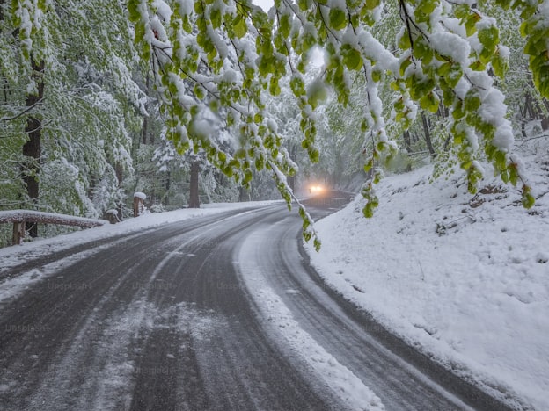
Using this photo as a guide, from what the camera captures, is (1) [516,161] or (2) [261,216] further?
(2) [261,216]

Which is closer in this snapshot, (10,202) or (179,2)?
(179,2)

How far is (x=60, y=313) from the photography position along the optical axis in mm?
4184

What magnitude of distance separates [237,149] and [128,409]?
191cm

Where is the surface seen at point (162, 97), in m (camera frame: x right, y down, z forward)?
(-0.65, -0.64, 2.33)

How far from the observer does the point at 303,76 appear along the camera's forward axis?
2164 mm

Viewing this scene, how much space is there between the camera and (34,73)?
27.8 ft

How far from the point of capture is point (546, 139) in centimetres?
1018

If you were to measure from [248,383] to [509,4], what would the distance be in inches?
118

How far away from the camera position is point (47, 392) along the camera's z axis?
9.02 ft

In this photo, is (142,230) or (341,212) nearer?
(142,230)

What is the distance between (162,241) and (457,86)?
8.52 metres

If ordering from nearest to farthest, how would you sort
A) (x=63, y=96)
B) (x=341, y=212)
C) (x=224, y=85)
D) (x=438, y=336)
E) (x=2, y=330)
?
(x=224, y=85)
(x=2, y=330)
(x=438, y=336)
(x=63, y=96)
(x=341, y=212)

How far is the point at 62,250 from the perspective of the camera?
7.22 metres

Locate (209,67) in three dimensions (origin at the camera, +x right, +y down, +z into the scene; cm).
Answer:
(-35, -76, 216)

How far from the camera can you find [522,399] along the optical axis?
9.99ft

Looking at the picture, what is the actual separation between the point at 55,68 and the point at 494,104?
7.41m

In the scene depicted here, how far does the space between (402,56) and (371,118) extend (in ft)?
1.95

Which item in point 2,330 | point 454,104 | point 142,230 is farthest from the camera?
point 142,230

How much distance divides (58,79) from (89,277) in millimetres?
6294

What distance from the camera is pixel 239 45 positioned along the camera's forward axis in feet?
7.11

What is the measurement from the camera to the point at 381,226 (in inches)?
395

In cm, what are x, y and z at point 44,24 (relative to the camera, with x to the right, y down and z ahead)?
(-324, -257, 573)
